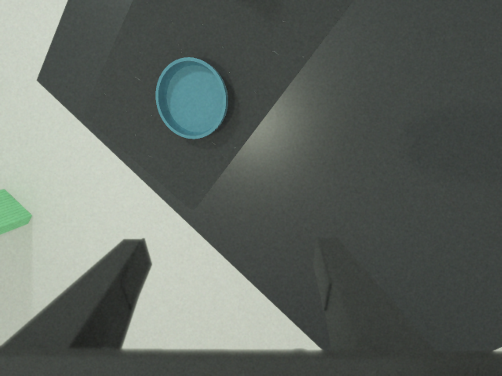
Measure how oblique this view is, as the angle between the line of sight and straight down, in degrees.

Approximately 23 deg.

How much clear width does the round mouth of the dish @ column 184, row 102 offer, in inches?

Approximately 4.3 inches.

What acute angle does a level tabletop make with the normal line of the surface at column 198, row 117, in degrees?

Approximately 90 deg.

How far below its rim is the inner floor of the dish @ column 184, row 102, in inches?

Approximately 0.7 inches.

